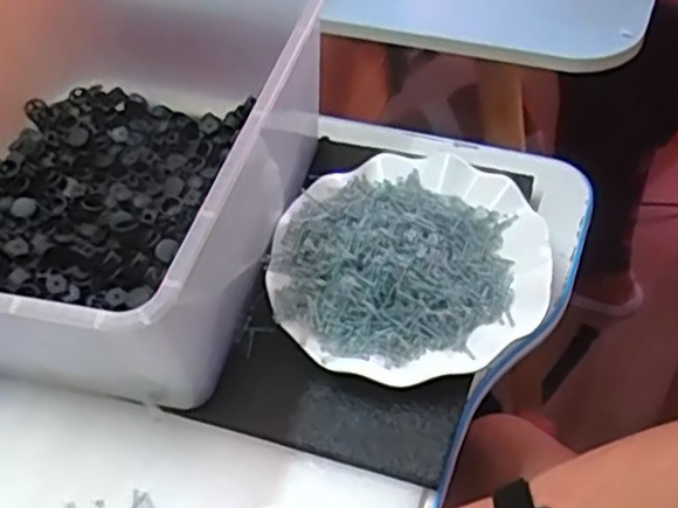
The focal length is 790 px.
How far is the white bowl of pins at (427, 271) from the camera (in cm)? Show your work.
Edge pixels: (265, 273), (553, 273)
True size ≈ 19.2 cm
Apparent size = 553 - 265 = 288 px
Distance from the camera = focal length · true size / apparent size = 790 · 19.2 / 288 = 52.7 cm
